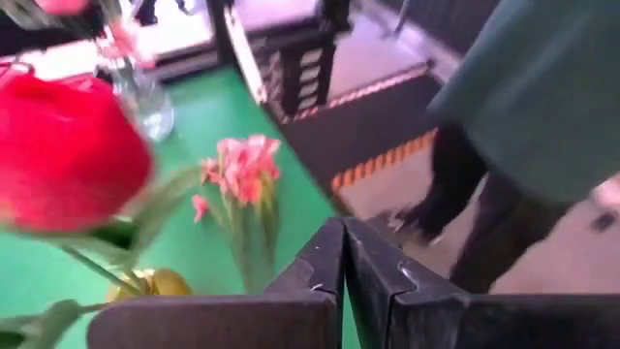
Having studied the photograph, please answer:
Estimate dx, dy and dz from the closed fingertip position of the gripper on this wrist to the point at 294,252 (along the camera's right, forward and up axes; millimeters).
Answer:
(-33, 283, -75)

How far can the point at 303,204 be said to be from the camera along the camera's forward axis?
0.434m

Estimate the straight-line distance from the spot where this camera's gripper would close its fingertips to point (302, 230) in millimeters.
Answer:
307

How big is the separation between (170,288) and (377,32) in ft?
7.699

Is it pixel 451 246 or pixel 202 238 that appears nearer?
pixel 202 238

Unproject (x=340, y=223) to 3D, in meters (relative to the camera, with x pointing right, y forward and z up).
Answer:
(0.009, 0.098, -0.014)

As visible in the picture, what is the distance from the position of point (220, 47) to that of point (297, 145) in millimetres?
236

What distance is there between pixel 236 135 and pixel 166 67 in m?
0.202

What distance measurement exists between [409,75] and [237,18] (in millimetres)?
1652

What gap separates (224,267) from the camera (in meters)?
0.377

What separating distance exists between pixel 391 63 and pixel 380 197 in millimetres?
1041

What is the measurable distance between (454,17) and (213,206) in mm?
2041

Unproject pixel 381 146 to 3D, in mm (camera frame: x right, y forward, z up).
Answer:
(343, 1584, 154)

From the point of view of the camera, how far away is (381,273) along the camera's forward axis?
66 millimetres

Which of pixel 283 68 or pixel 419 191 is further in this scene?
pixel 419 191

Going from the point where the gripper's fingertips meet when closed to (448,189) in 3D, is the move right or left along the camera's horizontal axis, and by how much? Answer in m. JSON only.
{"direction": "right", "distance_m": 0.426}

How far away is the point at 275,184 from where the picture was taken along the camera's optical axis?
444 millimetres

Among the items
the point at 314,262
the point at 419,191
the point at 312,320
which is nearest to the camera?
the point at 312,320

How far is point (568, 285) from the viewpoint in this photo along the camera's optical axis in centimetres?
128.0

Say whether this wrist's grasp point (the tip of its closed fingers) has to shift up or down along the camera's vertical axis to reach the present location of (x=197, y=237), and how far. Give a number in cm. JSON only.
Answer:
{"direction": "down", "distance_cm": 5.6}

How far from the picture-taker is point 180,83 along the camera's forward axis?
553 millimetres

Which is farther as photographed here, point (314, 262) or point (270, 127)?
point (270, 127)

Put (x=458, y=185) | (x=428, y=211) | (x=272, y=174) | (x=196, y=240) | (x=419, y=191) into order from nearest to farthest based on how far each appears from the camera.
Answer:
(x=196, y=240) < (x=272, y=174) < (x=458, y=185) < (x=428, y=211) < (x=419, y=191)

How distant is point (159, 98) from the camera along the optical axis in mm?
426

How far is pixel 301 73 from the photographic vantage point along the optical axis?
674 mm

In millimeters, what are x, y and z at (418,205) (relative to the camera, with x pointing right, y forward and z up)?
(421, 1247, -110)

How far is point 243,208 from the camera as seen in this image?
0.410 meters
